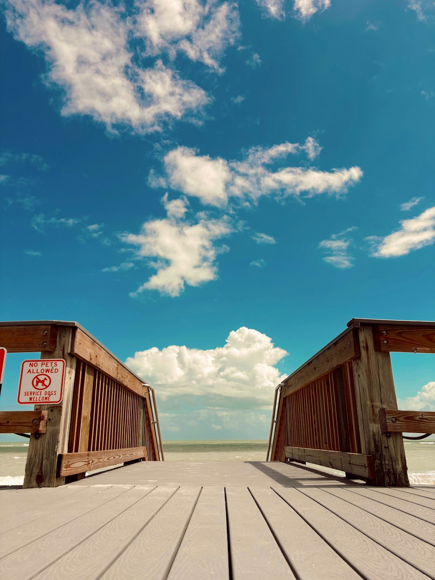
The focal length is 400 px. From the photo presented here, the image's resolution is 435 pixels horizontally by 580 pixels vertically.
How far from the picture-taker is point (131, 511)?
2.20 meters

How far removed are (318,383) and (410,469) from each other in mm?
15182

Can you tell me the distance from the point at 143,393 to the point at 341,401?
417 cm

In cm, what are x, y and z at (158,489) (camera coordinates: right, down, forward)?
(-46, 156, 311)

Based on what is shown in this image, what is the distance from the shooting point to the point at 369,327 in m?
3.73

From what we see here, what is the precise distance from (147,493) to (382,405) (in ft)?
6.92

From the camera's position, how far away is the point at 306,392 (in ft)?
19.0

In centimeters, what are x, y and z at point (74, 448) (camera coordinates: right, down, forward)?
(-135, 150, 375)

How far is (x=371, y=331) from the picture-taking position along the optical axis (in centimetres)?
372

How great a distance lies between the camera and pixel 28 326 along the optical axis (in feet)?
12.0

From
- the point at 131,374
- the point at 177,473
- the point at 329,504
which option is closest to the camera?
the point at 329,504

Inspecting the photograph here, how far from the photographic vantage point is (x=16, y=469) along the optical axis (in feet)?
55.9

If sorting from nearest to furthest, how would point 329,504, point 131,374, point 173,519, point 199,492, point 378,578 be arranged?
1. point 378,578
2. point 173,519
3. point 329,504
4. point 199,492
5. point 131,374

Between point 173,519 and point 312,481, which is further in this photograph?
point 312,481

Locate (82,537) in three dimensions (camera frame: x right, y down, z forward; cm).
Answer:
(-57, 104, 167)

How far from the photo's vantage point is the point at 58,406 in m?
3.43

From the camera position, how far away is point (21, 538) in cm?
167

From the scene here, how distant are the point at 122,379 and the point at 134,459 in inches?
70.2

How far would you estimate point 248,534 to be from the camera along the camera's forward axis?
1679 millimetres

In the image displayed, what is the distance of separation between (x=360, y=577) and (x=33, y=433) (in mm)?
2948

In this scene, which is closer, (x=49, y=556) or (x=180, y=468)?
(x=49, y=556)

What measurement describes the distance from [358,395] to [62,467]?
8.79ft

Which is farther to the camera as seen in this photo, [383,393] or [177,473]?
[177,473]
